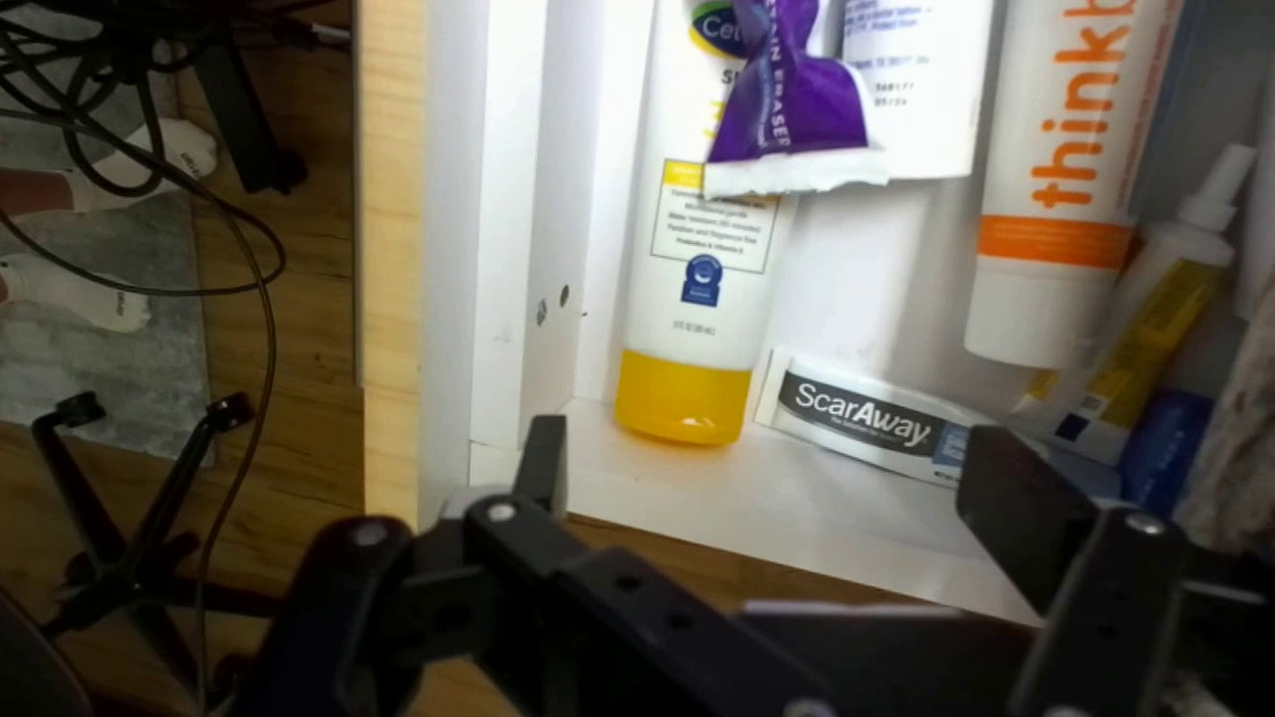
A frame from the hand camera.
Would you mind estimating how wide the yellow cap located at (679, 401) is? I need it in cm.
2.6

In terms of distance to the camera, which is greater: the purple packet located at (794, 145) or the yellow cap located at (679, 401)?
yellow cap

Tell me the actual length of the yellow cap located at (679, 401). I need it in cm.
4.3

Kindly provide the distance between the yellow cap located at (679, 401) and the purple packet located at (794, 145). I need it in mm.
89

